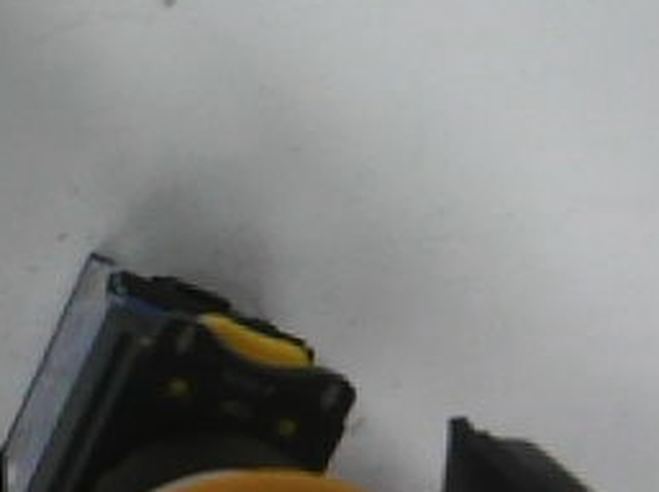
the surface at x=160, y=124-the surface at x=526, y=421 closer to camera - the surface at x=160, y=124
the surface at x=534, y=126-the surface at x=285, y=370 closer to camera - the surface at x=285, y=370
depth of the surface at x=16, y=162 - 163 mm
